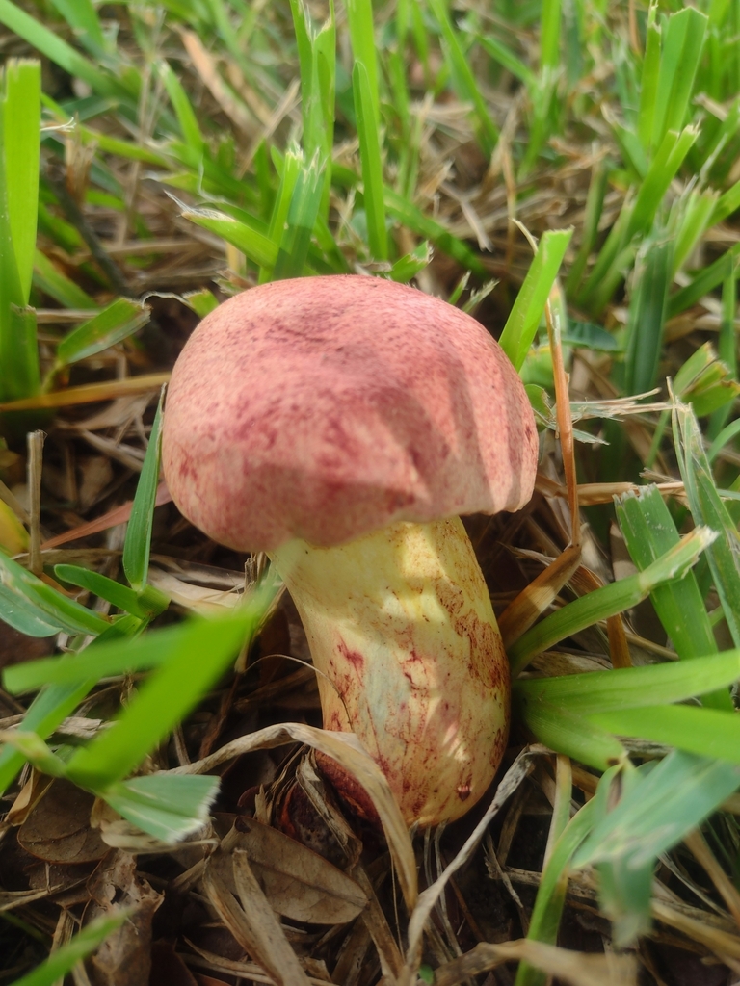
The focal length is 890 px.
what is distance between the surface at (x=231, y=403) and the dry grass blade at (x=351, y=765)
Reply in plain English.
Straight-line distance, the surface at (x=231, y=403) to the dry grass blade at (x=351, y=765): 5.6 cm.

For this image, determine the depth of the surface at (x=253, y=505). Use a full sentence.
The estimated depth of the surface at (x=253, y=505) from the camera is 12.1 cm.

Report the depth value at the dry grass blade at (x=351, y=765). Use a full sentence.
In camera coordinates, the dry grass blade at (x=351, y=765) has a depth of 13.2 cm.

